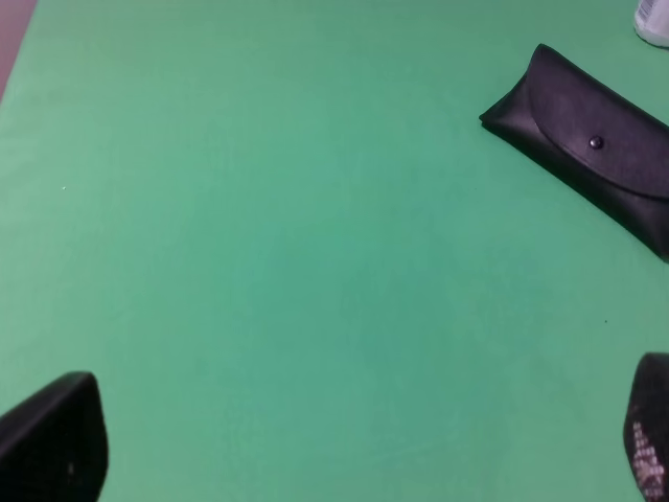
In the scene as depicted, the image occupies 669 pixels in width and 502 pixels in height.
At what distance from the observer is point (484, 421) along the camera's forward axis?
0.333 meters

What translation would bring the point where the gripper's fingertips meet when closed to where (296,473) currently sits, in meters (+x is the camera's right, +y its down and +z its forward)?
(-0.025, 0.078, 0.193)

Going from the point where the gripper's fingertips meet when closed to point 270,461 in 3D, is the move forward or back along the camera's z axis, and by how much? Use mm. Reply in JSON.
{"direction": "forward", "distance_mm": 196}

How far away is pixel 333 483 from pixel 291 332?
85 millimetres

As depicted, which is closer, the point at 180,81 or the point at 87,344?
the point at 87,344

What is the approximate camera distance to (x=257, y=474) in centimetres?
31.6

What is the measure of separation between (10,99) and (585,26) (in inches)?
17.03

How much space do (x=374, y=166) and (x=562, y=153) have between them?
120 millimetres

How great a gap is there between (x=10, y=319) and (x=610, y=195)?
0.360 metres

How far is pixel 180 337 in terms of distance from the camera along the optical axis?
13.97 inches

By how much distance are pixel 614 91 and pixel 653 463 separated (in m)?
0.373

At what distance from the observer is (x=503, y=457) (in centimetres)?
32.3

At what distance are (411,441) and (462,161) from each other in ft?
0.635

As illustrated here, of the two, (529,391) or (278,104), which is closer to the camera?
(529,391)

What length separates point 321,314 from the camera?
36.5cm

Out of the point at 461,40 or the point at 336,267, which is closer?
the point at 336,267

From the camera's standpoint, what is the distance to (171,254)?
1.259ft

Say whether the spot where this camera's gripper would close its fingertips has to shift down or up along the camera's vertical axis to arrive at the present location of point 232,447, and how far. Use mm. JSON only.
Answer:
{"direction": "down", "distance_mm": 67}

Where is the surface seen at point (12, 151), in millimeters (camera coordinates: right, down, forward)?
(-217, -69, 423)

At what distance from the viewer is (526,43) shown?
49.1cm

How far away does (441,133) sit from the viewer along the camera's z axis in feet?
1.444

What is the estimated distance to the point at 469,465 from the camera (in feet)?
1.051

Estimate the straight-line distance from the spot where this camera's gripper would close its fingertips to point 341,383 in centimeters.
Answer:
22.3

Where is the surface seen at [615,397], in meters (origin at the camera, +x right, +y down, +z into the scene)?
(0.046, 0.024, 0.107)

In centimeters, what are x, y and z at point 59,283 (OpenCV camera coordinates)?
(-16.3, 1.7, 37.1)
